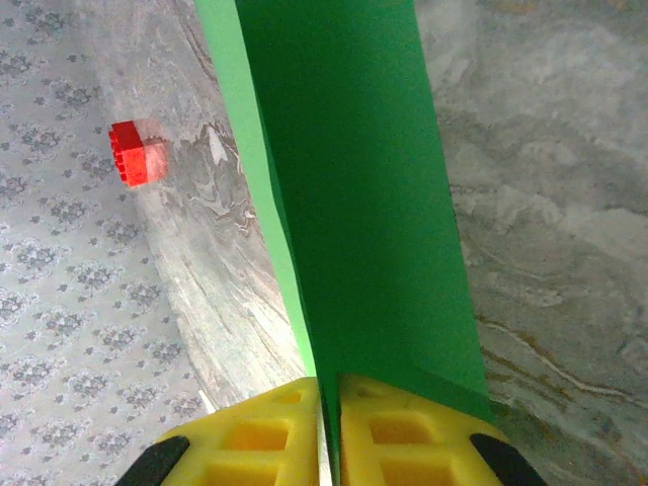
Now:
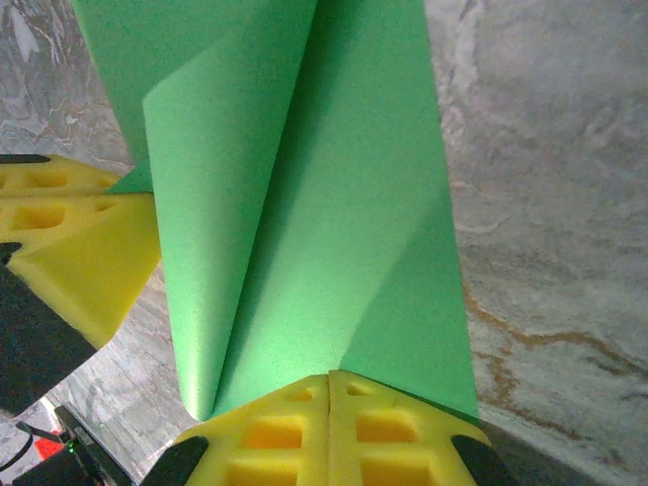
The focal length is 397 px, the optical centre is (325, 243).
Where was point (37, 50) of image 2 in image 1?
[226, 159]
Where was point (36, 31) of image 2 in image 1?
[227, 148]
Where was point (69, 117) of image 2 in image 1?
[247, 213]
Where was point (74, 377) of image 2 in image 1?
[234, 394]
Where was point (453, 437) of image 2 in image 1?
on the gripper
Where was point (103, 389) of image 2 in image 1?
hidden
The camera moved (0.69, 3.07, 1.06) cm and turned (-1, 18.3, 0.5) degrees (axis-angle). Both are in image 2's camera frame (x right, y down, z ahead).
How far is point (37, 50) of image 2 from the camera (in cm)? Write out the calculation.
In image 1: (226, 159)
Lens distortion: small
Corrected for the turn = (226, 159) rotated by (1, -18.3, -0.5) degrees = (72, 140)
Shift in y = 140 − 50 = 90 px
Pixels from centre = 140 − 243 = -103 px
Depth = (focal length × move down − pixels from centre × move ahead) / shift = (397 × 3.07 − (-103) × 1.06) / 90 = (1218.79 − (-109.18)) / 90 = 1327.97 / 90 = 14.8 cm
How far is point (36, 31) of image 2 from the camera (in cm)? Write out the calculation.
In image 1: (227, 148)
Lens distortion: small
Corrected for the turn = (227, 148) rotated by (1, -18.3, -0.5) degrees = (73, 128)
Shift in y = 128 − 31 = 97 px
Pixels from centre = 128 − 243 = -115 px
Depth = (focal length × move down − pixels from centre × move ahead) / shift = (397 × 3.07 − (-115) × 1.06) / 97 = (1218.79 − (-121.9)) / 97 = 1340.69 / 97 = 13.8 cm
